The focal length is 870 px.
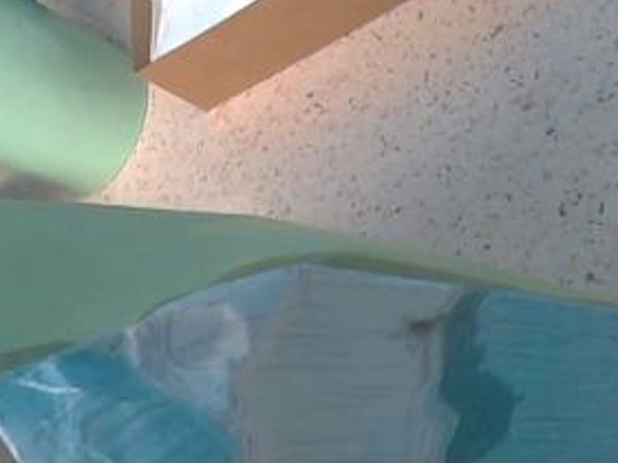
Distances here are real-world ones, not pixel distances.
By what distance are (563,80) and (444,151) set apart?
0.060 metres

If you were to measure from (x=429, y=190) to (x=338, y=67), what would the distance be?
9.9 cm

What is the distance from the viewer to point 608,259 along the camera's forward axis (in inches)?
13.42

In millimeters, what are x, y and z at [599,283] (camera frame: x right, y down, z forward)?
(112, 21, 340)

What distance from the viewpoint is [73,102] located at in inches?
20.71

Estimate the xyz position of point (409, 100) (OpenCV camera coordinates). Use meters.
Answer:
(0.048, -0.063, 0.428)

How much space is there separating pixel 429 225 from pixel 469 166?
0.032m

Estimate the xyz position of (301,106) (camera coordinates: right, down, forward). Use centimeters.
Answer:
(-0.5, -6.6, 47.4)

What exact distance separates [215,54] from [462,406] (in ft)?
1.227

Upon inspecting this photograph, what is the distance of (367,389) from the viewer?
0.112 m

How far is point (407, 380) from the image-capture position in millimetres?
118

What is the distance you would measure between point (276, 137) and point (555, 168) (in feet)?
0.545

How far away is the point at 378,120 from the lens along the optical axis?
0.437 m

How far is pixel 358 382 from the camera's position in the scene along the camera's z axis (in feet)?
0.365

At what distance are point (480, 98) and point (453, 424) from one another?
0.971ft

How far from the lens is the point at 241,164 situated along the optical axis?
491mm

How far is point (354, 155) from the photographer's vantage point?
439mm

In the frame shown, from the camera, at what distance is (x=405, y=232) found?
0.406 meters
